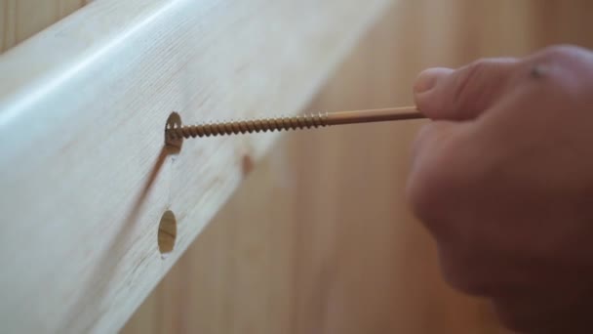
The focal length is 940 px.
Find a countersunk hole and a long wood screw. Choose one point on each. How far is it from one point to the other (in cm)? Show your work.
Countersunk hole: at (167, 232), depth ≈ 36.3 cm
Long wood screw: at (294, 122), depth ≈ 33.7 cm
Difference across the image ≈ 6.4 cm
Depth difference = 36.3 - 33.7 = 2.6 cm
Straight-line distance = √(difference across the image² + depth difference²) = √(6.4² + 2.6²) = 6.9 cm
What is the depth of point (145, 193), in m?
0.337
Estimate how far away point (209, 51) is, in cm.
38.0
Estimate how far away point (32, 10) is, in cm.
30.8
